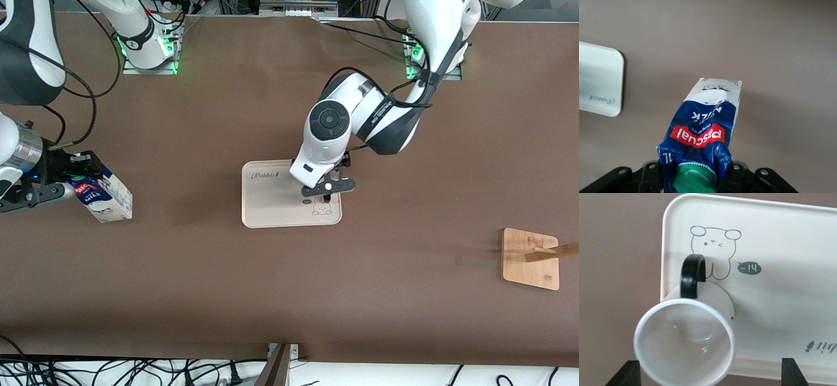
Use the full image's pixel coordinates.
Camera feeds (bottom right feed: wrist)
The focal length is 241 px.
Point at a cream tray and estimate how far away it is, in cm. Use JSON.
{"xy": [825, 284], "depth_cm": 29.0}
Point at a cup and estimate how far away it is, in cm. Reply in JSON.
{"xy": [685, 353], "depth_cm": 27.9}
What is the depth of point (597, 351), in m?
0.325
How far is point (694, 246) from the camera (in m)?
0.285
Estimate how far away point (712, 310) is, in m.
0.211
